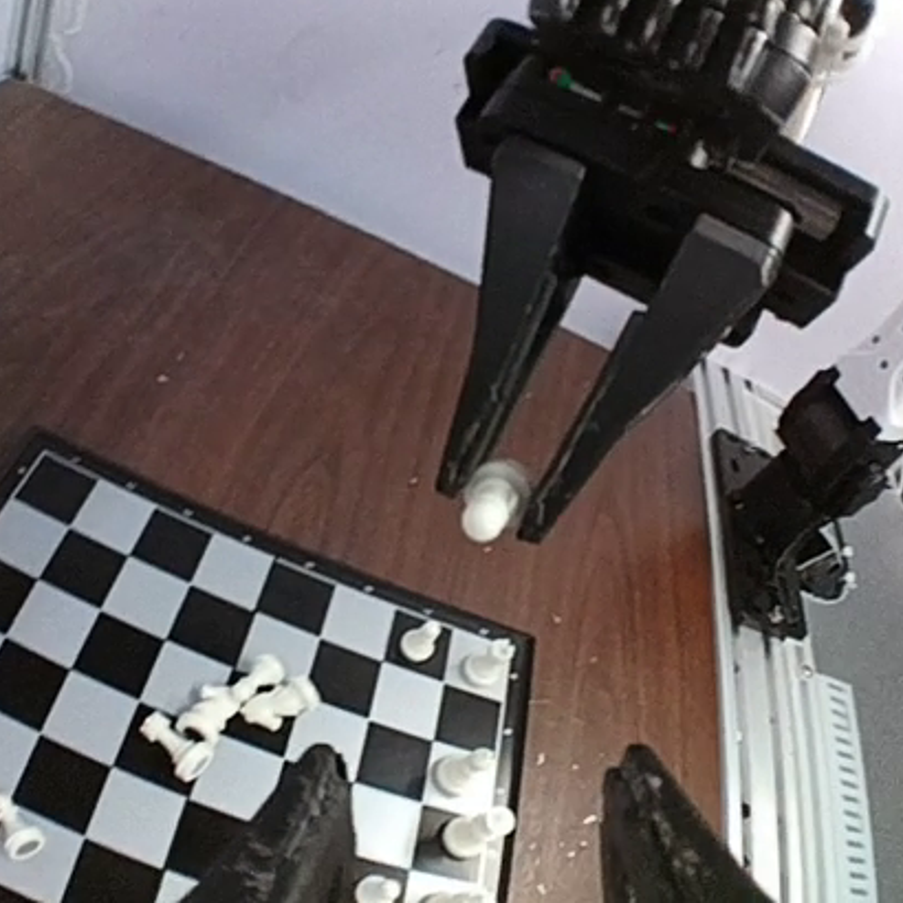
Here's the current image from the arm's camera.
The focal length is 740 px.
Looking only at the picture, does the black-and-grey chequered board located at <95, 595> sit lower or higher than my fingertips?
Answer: In the picture, the black-and-grey chequered board located at <95, 595> appears higher than the fingertips.
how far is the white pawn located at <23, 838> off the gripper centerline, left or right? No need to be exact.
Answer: From here, 16 cm to the left.
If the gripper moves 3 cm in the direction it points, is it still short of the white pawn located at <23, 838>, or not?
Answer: yep
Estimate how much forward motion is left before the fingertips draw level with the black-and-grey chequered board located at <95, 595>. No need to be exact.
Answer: About 16 cm, forward only.
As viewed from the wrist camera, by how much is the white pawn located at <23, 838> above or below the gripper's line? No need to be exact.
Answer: You need 14 cm down.
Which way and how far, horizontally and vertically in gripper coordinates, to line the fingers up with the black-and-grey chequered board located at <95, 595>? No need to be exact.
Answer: You'd move 17 cm to the left and 11 cm down.
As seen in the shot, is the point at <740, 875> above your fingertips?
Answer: Nope.
